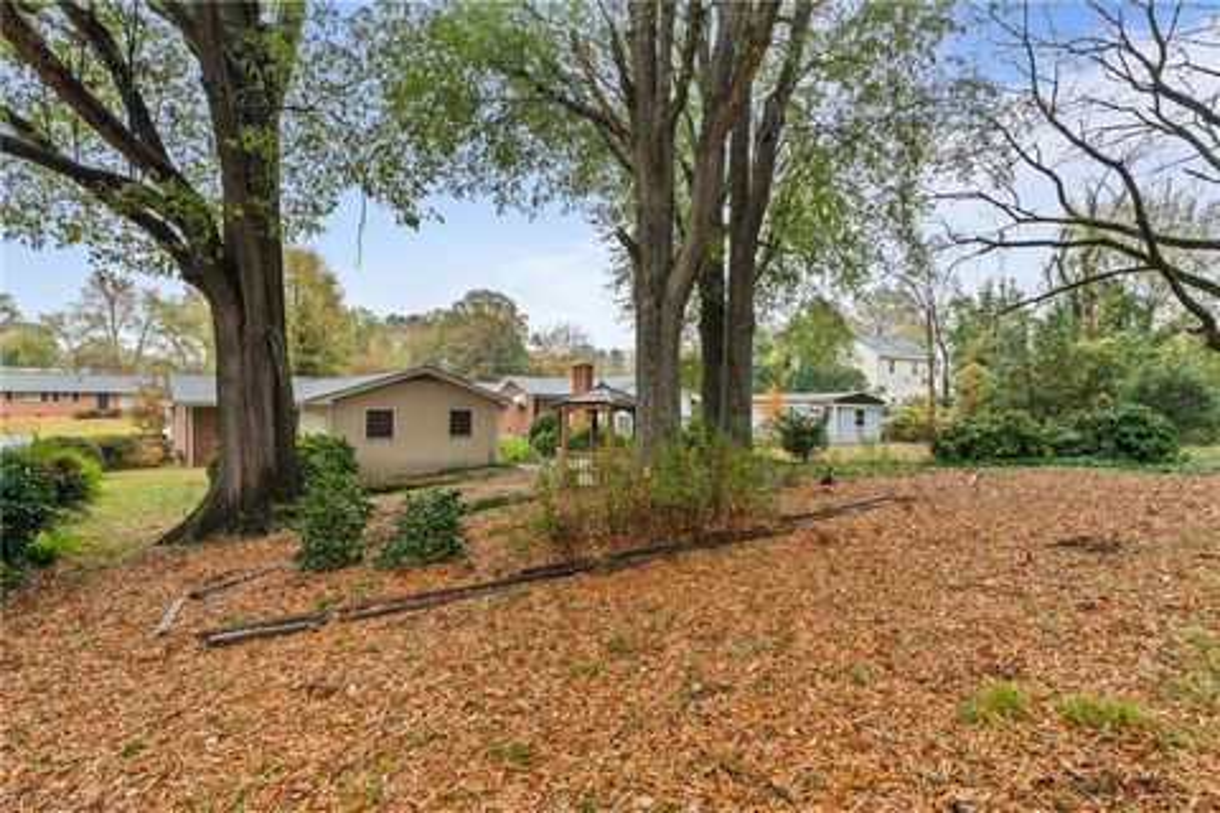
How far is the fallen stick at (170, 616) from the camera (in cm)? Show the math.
Endpoints: (183, 595), (158, 637)
Actual span ≈ 36.1 cm
Span in pixels = sqrt((183 - 158)^2 + (637 - 595)^2) = 49 px
Focal length ≈ 630 px
Depth = focal length * actual span / span in pixels = 630 * 36.1 / 49 = 464.1 cm
